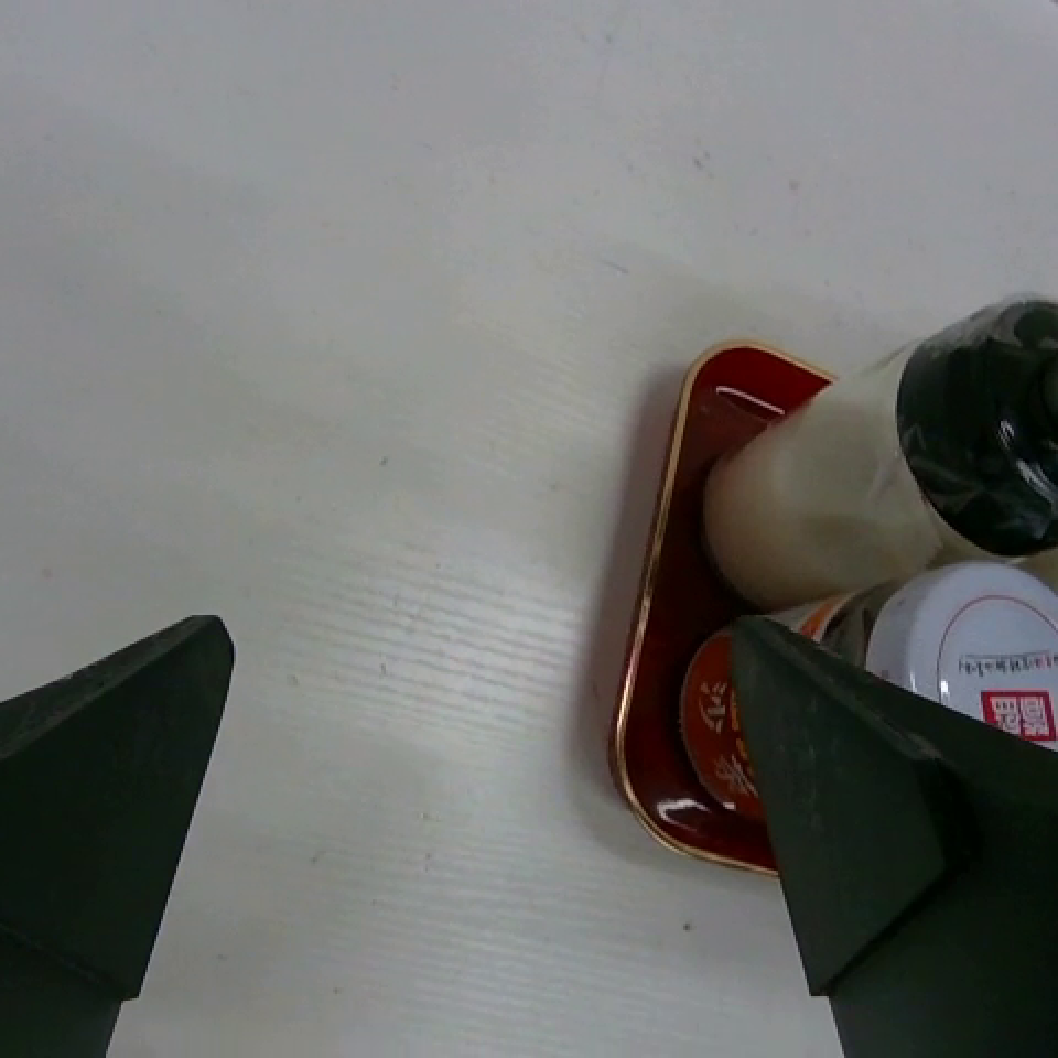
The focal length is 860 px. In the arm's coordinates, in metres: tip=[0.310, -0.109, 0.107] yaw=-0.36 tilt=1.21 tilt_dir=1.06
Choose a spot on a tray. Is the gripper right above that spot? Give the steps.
Tray: pixel (743, 384)
Going straight down, the gripper lands at: (357, 701)
Gap right in the picture ≈ 0.125 m
Gap up in the picture ≈ 0.111 m
Picture right, in the arm's axes = (cos(yaw), sin(yaw)) = (cos(-0.36), sin(-0.36)) = (0.936, -0.352)
Picture up, in the arm's axes = (-sin(yaw), cos(yaw)) = (0.352, 0.936)
Move = gap right × picture right + gap up × picture up = 0.125 × (0.936, -0.352) + 0.111 × (0.352, 0.936) = (0.156, 0.060) m
Target = tip + move = (0.310, -0.109) + (0.156, 0.060) = (0.466, -0.049) m
Distance to move = √(0.156² + 0.060²) = 0.167 m
Lined up (within 0.02 m)? 0.167 ≥ 0.02, so no
